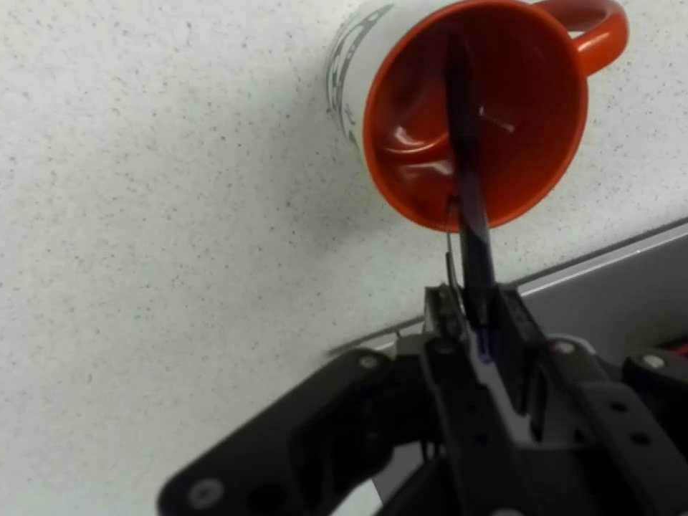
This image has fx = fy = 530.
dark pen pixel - (474,244)
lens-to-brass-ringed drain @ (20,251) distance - Not visible.
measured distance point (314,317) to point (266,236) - 0.06 metres.
